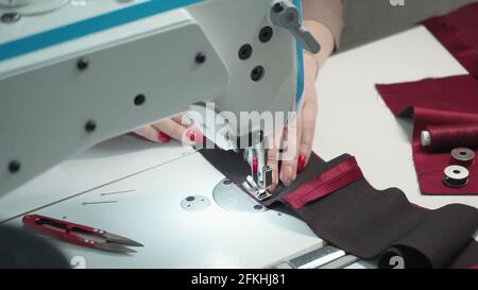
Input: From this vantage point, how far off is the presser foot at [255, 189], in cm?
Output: 99.0cm
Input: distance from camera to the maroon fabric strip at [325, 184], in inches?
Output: 39.2in
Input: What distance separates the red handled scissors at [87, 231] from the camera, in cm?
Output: 95.0cm
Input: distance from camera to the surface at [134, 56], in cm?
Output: 79.8cm
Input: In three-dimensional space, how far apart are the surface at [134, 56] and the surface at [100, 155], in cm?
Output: 28.0cm
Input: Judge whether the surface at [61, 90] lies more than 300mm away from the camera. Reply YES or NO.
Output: YES
